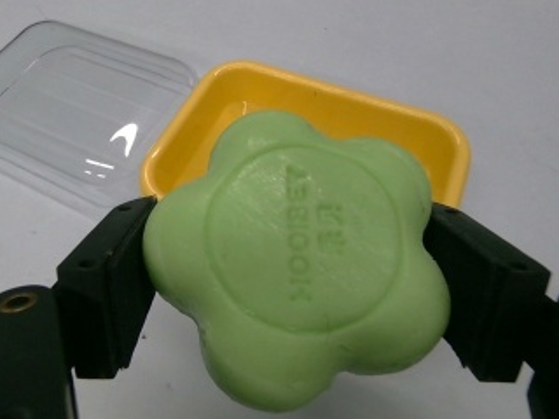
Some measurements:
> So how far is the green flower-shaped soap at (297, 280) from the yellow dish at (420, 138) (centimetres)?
13.6 cm
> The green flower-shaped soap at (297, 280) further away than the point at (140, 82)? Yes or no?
no
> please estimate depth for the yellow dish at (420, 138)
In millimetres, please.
180 mm
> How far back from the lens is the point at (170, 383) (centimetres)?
15.5 cm
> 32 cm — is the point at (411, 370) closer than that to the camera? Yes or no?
yes
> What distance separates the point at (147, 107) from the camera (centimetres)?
22.4 cm
